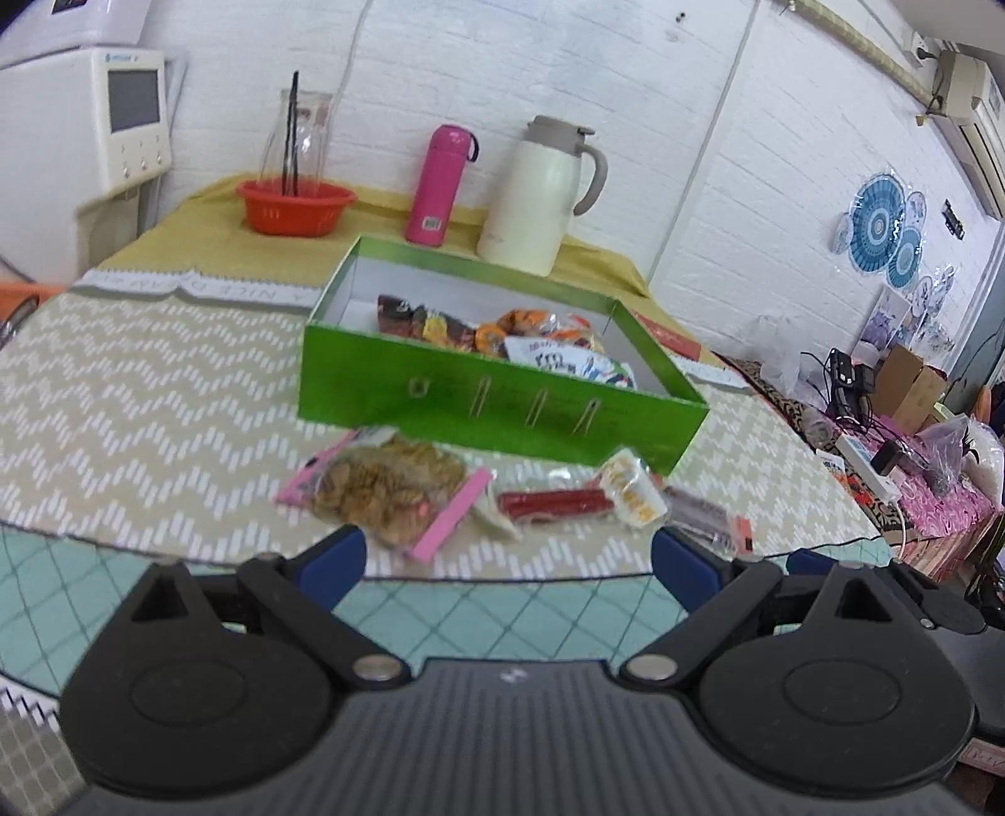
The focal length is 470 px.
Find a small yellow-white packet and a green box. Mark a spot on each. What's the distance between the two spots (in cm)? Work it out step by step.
Small yellow-white packet: pixel (632, 490), depth ≈ 29.8 cm
Green box: pixel (478, 402), depth ≈ 28.6 cm
Offset across the image ≈ 11.4 cm
Depth offset = 29.8 - 28.6 = 1.2 cm
Total distance = sqrt(offset across the image^2 + depth offset^2) = sqrt(11.4^2 + 1.2^2) = 11.5 cm
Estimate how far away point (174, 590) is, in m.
0.07
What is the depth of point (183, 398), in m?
0.25
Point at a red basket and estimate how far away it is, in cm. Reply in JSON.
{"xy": [296, 204], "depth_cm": 51.0}
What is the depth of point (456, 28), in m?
0.55
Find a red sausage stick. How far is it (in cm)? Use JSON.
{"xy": [553, 506], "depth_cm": 27.4}
